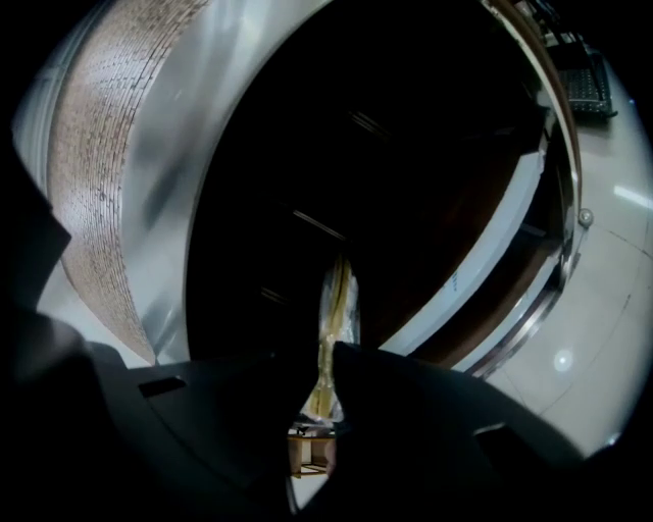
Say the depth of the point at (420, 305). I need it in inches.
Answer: About 7in.
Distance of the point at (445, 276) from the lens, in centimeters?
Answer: About 15cm.
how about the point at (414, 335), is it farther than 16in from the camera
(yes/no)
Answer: No.
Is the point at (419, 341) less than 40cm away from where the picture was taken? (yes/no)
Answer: Yes.
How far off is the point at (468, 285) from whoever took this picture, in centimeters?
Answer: About 13cm.
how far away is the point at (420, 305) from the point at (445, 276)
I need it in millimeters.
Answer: About 46mm.
